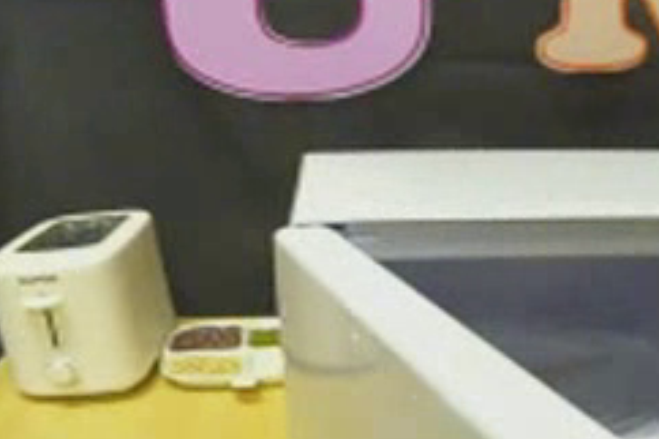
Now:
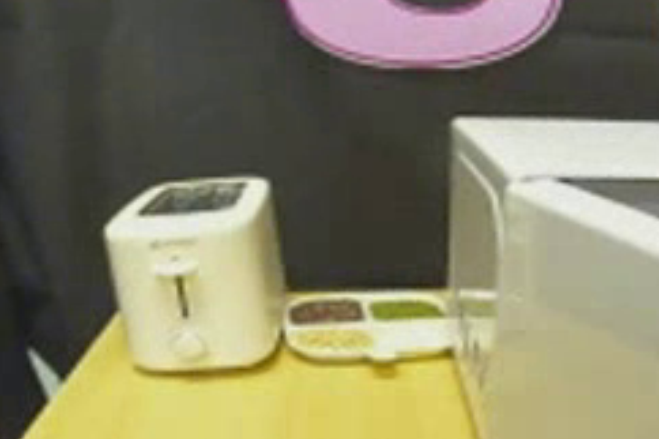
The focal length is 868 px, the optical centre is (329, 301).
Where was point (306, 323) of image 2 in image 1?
[184, 349]
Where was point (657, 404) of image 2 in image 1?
out of view
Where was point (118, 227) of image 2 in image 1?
out of view
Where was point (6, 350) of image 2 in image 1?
out of view
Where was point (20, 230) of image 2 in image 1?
out of view
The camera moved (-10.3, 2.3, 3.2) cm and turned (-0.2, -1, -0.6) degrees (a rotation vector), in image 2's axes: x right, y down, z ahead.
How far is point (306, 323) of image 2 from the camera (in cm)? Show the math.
In image 1: (184, 349)
Lens distortion: too large to triangulate
Depth: about 81.0 cm
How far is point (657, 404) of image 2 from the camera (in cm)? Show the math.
In image 1: out of view, so can't triangulate
Depth: about 32.4 cm
